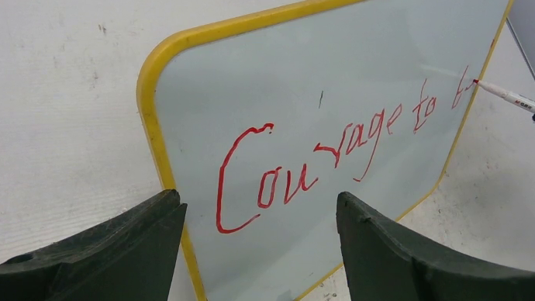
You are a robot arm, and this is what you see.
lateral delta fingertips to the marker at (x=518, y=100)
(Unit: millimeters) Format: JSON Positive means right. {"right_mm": 249}
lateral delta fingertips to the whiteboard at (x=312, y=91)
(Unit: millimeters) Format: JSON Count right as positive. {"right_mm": 30}
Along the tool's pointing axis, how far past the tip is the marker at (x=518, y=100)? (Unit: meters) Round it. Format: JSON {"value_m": 0.17}
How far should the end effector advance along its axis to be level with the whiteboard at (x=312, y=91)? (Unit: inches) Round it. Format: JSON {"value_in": 3}
